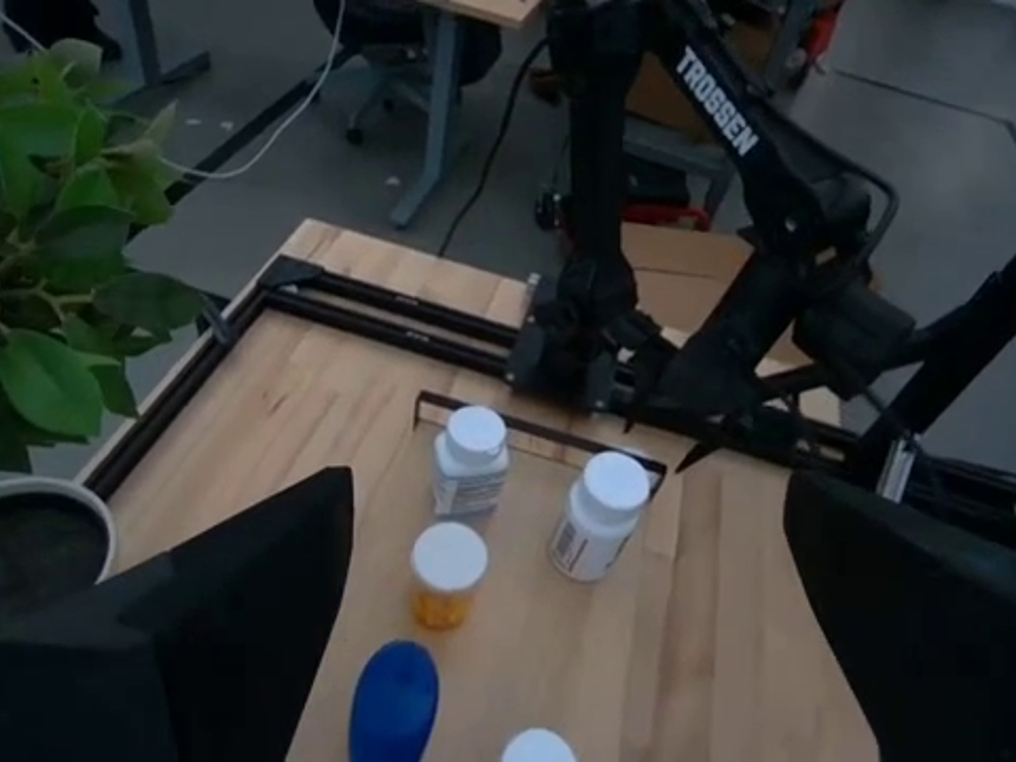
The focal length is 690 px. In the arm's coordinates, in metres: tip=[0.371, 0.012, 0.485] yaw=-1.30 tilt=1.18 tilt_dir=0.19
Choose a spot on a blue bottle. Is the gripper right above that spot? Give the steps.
Blue bottle: pixel (396, 699)
Where the gripper would land: below the picture
Gap right in the picture ≈ -0.023 m
Gap up in the picture ≈ 0.071 m
Picture right, in the arm's axes = (cos(yaw), sin(yaw)) = (cos(-1.30), sin(-1.30)) = (0.267, -0.964)
Picture up, in the arm's axes = (-sin(yaw), cos(yaw)) = (0.964, 0.267)
Move = gap right × picture right + gap up × picture up = -0.023 × (0.267, -0.964) + 0.071 × (0.964, 0.267) = (0.062, 0.041) m
New position = tip + move = (0.371, 0.012) + (0.062, 0.041) = (0.433, 0.053) m
Length of the move = √(0.062² + 0.041²) = 0.074 m
Lined up (within 0.02 m)? 0.074 ≥ 0.02, so no
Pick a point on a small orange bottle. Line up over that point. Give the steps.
Small orange bottle: pixel (447, 549)
Where the gripper would land: below the picture
Gap right in the picture ≈ -0.005 m
Gap up in the picture ≈ 0.170 m
Picture right, in the arm's axes = (cos(yaw), sin(yaw)) = (cos(-1.30), sin(-1.30)) = (0.267, -0.964)
Picture up, in the arm's axes = (-sin(yaw), cos(yaw)) = (0.964, 0.267)
Move = gap right × picture right + gap up × picture up = -0.005 × (0.267, -0.964) + 0.170 × (0.964, 0.267) = (0.163, 0.050) m
New position = tip + move = (0.371, 0.012) + (0.163, 0.050) = (0.534, 0.062) m
Length of the move = √(0.163² + 0.050²) = 0.170 m
Lined up before the move (within 0.02 m)? 0.170 ≥ 0.02, so no
